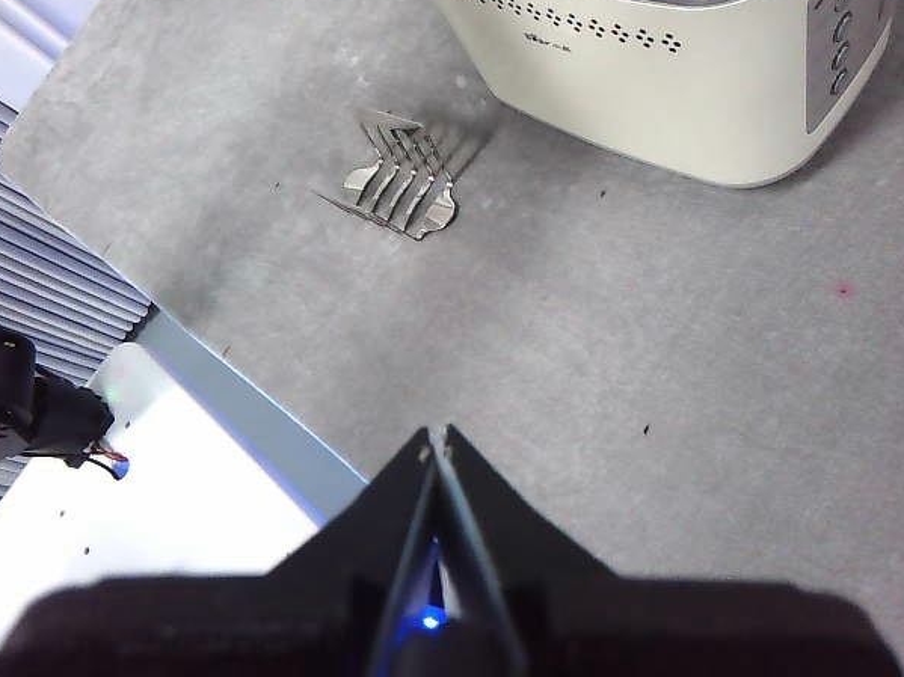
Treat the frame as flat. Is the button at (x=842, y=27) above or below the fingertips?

above

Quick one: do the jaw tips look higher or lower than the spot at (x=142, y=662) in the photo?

higher

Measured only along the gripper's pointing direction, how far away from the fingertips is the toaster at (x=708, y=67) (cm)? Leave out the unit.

23.0

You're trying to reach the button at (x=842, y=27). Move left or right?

right

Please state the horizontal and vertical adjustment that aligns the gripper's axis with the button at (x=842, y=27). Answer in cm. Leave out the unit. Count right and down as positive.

(+19.1, -8.1)

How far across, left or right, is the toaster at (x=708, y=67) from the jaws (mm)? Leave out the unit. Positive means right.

+124

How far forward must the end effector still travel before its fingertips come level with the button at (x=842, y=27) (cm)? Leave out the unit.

24.4

